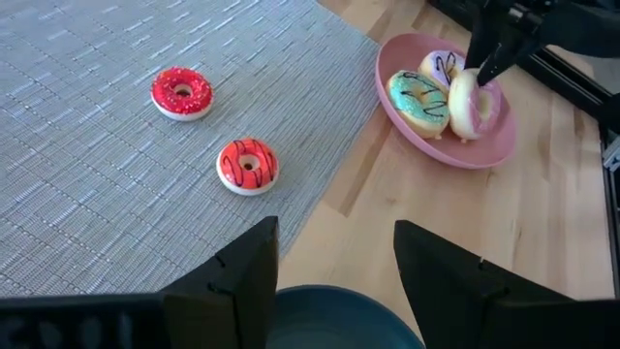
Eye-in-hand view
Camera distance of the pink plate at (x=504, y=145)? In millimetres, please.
393 millimetres
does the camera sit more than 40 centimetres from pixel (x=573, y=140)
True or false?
True
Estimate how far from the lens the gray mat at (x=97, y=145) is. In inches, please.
9.6 inches
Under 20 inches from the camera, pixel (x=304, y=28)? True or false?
True
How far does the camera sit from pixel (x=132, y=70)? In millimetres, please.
285 millimetres
